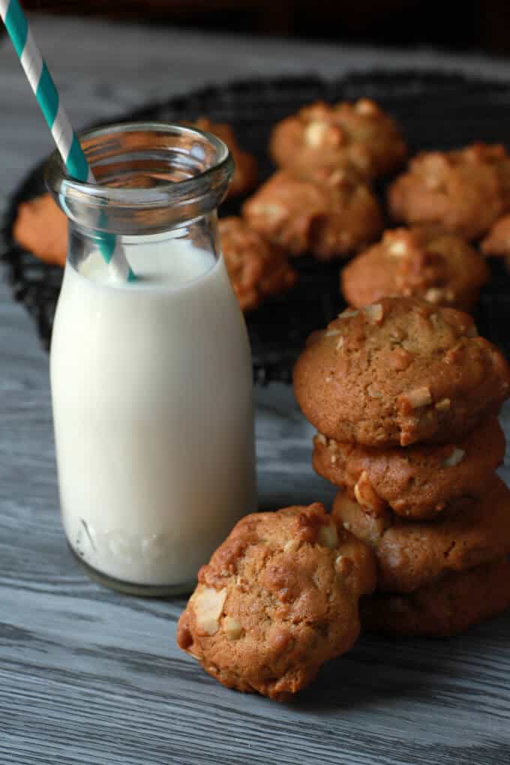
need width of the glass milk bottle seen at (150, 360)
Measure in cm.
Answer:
approx. 5.9 cm
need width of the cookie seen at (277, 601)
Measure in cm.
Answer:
approx. 5.5 cm
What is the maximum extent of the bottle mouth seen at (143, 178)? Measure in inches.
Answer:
approx. 2.1 in
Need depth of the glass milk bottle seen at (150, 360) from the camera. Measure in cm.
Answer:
approx. 47.9 cm
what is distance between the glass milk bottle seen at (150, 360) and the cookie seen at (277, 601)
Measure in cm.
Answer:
approx. 7.9 cm
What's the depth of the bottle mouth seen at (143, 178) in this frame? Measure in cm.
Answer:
approx. 50.5 cm
